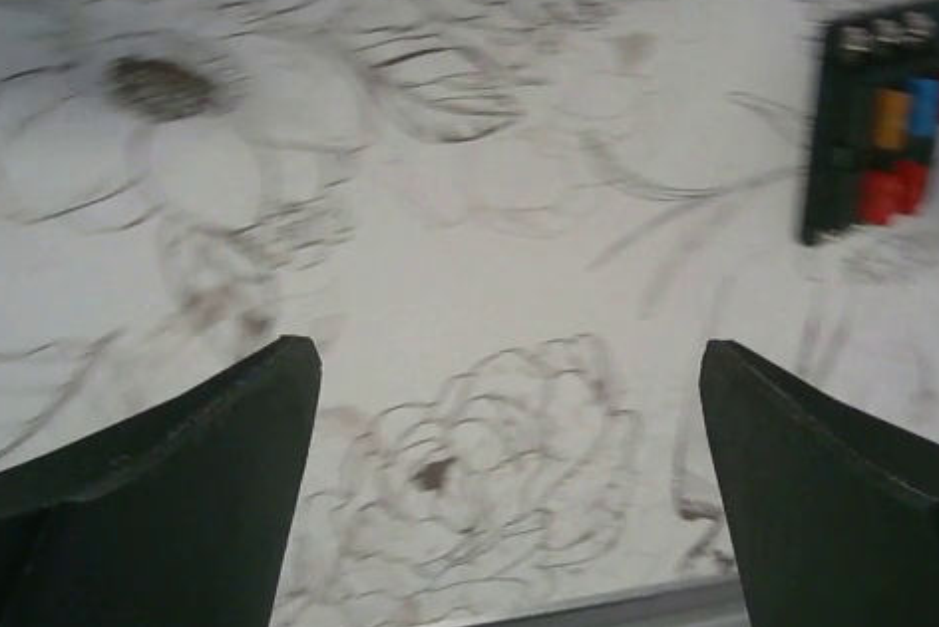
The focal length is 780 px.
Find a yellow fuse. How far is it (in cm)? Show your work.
Position in the image: (894, 102)
Edges: (888, 150), (892, 90)
Size in the image = sqrt((892 - 888)^2 + (150 - 90)^2) = 60 px
Real size: about 2.0 cm
Depth = focal length * real size / size in the image = 780 * 2.0 / 60 = 26.0 cm
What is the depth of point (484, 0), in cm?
20.5
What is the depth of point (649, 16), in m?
0.230
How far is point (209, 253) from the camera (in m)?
0.199
